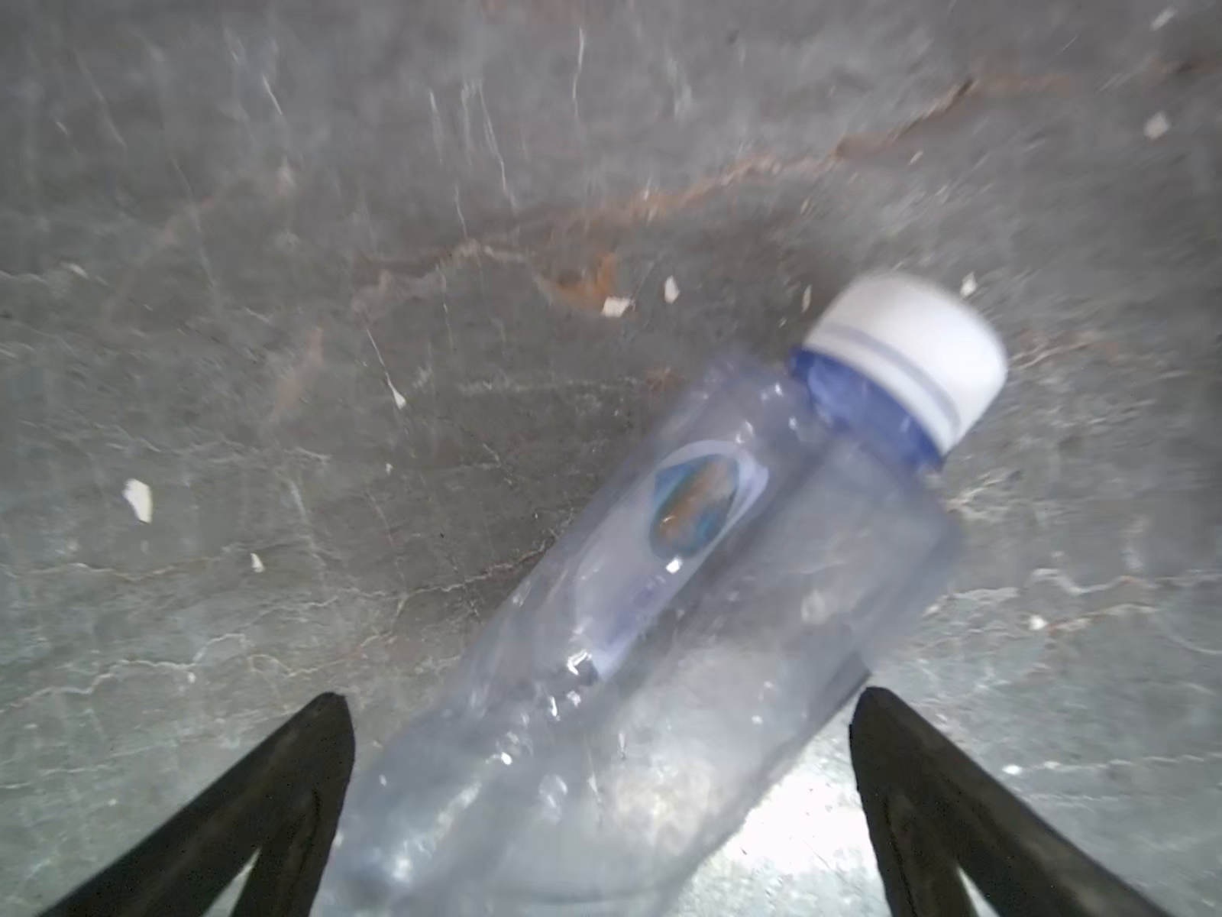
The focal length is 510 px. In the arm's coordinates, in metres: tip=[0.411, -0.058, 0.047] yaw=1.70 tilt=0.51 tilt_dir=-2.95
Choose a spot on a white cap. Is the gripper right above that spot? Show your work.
White cap: at (897, 329)
Going straight down, the gripper lands at: (605, 659)
Offset right in the image ≈ 0.053 m
Offset up in the image ≈ 0.068 m
Image right, in the arm's axes = (cos(yaw), sin(yaw)) = (cos(1.70), sin(1.70)) = (-0.129, 0.992)
Image up, in the arm's axes = (-sin(yaw), cos(yaw)) = (-0.992, -0.129)
Move = offset right * image right + offset up * image up = 0.053 * (-0.129, 0.992) + 0.068 * (-0.992, -0.129) = (-0.074, 0.044) m
New position = tip + move = (0.411, -0.058) + (-0.074, 0.044) = (0.337, -0.014) m
Distance to move = sqrt((-0.074)^2 + 0.044^2) = 0.086 m
Lined up (within 0.02 m)? 0.086 >= 0.02, so no
